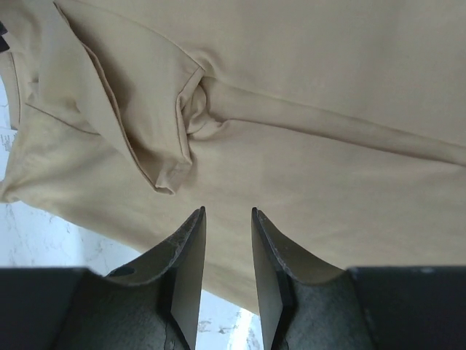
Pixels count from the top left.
**Question:** Where's the tan cloth at [314, 112] relative to the claw, left or right?
**Answer:** right

**Question:** how far do the fingers have to go forward to get to the tan cloth at [314, 112]
A rough figure will do.
**Answer:** 0.06 m

